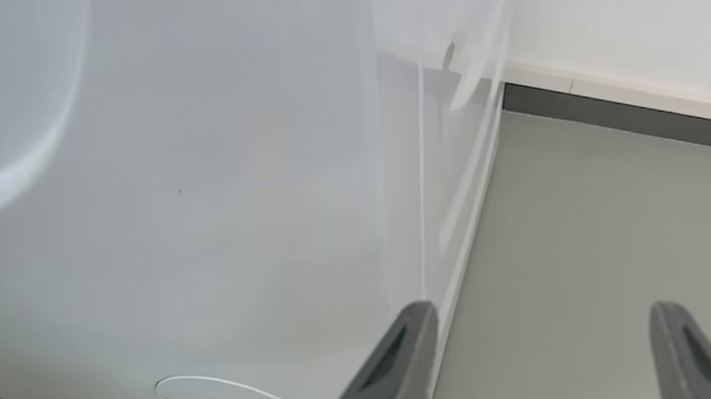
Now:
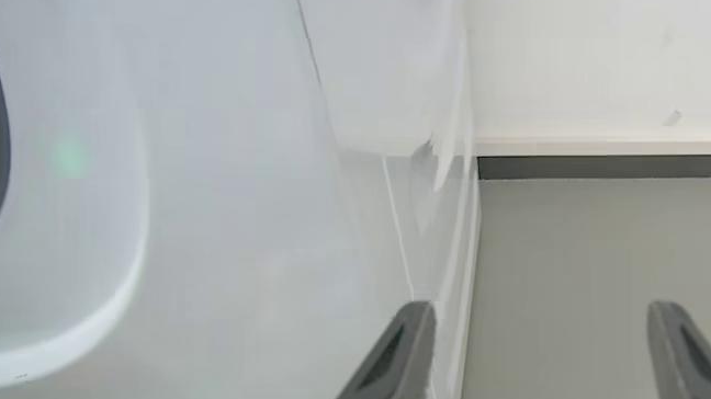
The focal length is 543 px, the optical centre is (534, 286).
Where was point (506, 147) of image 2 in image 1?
[537, 77]
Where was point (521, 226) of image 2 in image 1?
[538, 167]
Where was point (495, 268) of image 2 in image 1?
[503, 207]
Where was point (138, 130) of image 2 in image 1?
out of view
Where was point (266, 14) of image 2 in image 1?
out of view
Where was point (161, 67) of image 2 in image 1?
out of view
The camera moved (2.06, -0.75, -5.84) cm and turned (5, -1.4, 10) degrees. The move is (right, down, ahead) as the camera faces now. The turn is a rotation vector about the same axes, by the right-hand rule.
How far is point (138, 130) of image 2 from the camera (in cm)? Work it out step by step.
Match in image 1: out of view, so can't triangulate
Depth by eye ≈ 21.0 cm
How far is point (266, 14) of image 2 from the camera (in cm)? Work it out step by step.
Match in image 1: out of view, so can't triangulate
Depth by eye ≈ 18.1 cm
